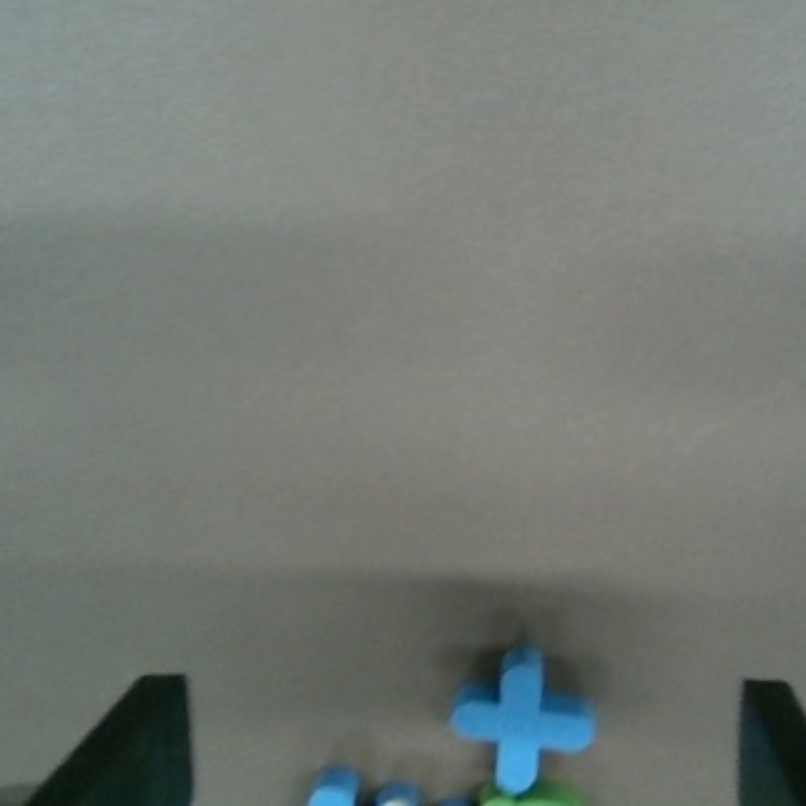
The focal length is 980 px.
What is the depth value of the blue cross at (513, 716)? about 7.9in
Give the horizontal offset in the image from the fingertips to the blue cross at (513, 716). right 0.3in
